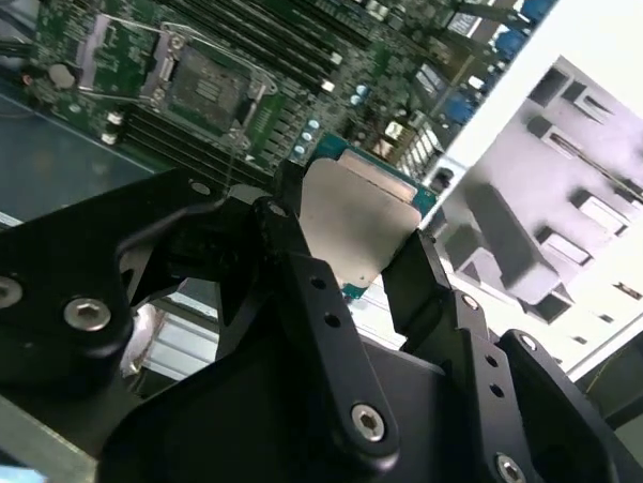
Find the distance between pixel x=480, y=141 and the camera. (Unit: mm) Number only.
217
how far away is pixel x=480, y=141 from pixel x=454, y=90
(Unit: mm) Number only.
45
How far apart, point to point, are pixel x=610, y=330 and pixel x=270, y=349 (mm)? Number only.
548
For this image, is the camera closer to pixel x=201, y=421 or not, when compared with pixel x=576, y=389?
Yes.
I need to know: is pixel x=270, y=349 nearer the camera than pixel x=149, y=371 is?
Yes.
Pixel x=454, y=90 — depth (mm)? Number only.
243
